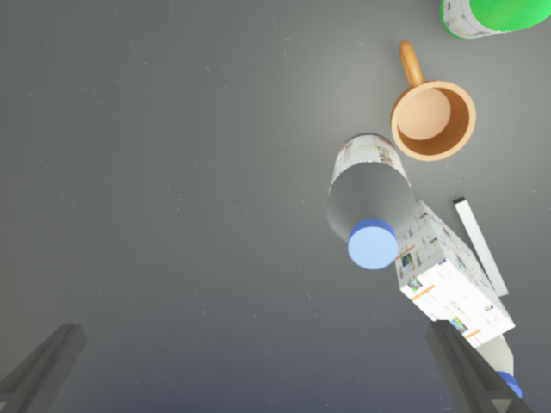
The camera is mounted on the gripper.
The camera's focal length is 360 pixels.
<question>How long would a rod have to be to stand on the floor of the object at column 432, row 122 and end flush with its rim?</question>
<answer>5.5 cm</answer>
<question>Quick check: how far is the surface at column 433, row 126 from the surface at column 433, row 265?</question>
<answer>16.2 cm</answer>
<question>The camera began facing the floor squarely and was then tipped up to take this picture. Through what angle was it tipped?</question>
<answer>25°</answer>
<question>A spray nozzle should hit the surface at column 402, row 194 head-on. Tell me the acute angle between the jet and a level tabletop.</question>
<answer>27°</answer>
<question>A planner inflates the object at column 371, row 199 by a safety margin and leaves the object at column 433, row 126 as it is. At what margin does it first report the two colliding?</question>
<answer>0.7 cm</answer>
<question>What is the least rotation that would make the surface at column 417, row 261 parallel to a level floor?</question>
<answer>90°</answer>
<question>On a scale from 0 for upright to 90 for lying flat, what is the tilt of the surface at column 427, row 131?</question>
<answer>90°</answer>
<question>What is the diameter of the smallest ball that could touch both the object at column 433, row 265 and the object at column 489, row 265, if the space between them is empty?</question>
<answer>0.5 cm</answer>
